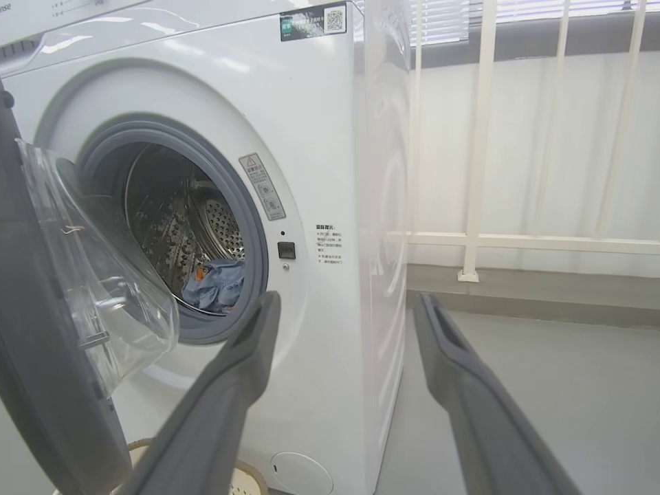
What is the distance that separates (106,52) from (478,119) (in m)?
1.072

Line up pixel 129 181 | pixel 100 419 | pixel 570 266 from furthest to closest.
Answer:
pixel 570 266, pixel 129 181, pixel 100 419

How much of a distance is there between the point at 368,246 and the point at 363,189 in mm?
76

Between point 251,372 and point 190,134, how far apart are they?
1.402 feet

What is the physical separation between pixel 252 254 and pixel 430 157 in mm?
1103

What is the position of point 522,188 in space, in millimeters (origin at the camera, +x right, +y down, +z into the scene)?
(716, -219, 1257)

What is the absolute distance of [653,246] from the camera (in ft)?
3.513

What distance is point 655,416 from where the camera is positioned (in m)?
0.680

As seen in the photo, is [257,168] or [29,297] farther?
[257,168]

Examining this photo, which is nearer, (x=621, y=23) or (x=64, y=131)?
(x=64, y=131)

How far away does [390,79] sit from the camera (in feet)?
1.661

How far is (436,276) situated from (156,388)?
1071 millimetres

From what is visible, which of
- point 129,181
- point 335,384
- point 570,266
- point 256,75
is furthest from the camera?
point 570,266

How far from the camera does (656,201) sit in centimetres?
108.0

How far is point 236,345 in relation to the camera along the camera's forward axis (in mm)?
83

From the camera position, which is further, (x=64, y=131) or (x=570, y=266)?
(x=570, y=266)

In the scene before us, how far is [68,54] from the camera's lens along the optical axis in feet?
1.447

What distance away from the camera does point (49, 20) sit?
1.429 feet

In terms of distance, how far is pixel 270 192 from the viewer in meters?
0.418

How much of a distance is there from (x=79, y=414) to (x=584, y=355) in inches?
46.05

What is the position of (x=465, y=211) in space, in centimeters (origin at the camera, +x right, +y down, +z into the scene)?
(54.2, -14.5, 136.4)

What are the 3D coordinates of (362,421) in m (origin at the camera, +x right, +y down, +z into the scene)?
(0.045, 0.243, 0.453)

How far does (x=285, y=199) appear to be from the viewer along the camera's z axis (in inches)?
16.28
